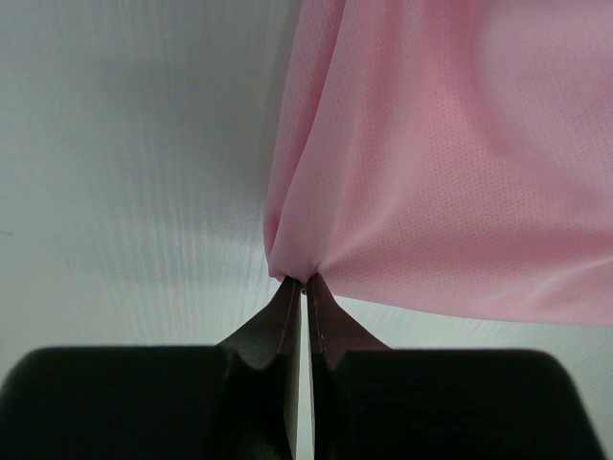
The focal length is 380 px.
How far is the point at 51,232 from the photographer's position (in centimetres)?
14.8

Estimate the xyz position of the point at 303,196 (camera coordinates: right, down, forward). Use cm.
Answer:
(0.2, -1.3, 12.8)

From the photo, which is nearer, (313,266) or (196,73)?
(196,73)

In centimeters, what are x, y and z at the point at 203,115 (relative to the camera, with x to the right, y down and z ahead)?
(-3.0, -3.7, 11.9)

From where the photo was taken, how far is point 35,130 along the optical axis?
4.80 inches

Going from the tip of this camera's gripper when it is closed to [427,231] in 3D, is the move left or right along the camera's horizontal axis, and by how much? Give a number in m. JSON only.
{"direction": "right", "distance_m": 0.050}

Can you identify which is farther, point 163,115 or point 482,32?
point 163,115

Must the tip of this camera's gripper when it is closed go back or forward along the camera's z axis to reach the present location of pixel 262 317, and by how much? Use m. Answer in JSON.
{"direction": "back", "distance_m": 0.052}

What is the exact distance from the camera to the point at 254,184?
135 mm

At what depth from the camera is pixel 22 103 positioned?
11.7 cm

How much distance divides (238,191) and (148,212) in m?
0.04

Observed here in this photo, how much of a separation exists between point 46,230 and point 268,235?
8.6cm

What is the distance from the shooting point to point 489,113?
113 millimetres

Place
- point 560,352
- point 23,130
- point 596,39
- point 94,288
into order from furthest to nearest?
point 560,352
point 94,288
point 23,130
point 596,39

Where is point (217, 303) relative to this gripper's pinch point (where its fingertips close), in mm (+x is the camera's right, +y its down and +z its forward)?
(-35, 15, 26)

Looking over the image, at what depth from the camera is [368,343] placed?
0.08 metres

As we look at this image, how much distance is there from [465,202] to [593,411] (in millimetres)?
228

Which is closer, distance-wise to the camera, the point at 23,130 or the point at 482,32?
the point at 482,32

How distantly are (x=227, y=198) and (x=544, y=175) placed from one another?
0.11 metres

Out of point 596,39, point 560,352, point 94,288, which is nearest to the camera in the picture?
point 596,39

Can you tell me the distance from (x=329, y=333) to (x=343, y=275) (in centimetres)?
6.7

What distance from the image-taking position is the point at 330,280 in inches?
6.05

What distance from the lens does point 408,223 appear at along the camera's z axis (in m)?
0.14

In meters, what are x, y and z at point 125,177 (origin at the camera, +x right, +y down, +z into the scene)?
(-0.060, -0.020, 0.133)

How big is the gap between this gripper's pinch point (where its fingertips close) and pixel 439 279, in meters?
0.06

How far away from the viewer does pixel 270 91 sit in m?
0.11

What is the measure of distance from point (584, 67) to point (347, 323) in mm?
97
